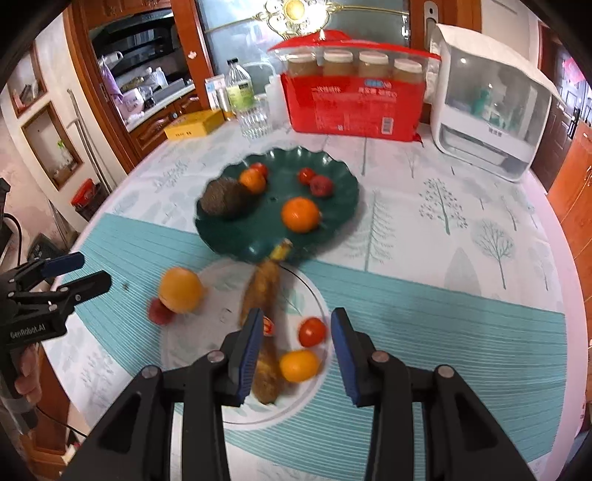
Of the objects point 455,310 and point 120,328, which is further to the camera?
point 120,328

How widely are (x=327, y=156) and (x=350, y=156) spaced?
0.220ft

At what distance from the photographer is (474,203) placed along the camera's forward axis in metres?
0.292

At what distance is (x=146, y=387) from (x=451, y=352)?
25.8cm

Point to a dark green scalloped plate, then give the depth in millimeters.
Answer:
(333, 207), 304 millimeters

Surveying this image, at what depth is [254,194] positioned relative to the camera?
0.326 meters

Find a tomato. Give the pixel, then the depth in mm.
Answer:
(313,332), 198 mm

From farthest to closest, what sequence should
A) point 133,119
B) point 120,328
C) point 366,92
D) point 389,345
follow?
point 133,119 → point 366,92 → point 120,328 → point 389,345

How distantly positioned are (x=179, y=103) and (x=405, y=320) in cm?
186.3

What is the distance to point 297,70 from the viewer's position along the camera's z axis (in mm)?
320

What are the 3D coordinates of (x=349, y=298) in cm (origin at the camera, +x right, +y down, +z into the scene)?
(5.7, 4.8, 23.7)

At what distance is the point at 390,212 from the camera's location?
0.981 ft

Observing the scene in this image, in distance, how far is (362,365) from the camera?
0.073 m

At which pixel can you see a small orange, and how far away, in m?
(299,365), 0.178 m

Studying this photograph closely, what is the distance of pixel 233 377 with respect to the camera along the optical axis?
7.0 centimetres

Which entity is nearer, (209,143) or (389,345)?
(389,345)

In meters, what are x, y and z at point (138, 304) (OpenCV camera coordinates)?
(-0.225, 0.071, 0.259)

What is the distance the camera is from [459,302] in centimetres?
21.1

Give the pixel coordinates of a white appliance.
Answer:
(488, 110)

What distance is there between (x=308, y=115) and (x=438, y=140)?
0.922ft

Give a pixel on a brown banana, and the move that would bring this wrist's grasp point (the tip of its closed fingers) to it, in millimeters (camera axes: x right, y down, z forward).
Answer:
(265, 292), offset (-32, 0, 85)

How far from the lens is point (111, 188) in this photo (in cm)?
116.1

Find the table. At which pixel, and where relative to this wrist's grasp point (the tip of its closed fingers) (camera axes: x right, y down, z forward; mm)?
(462,296), offset (197, 13, 85)
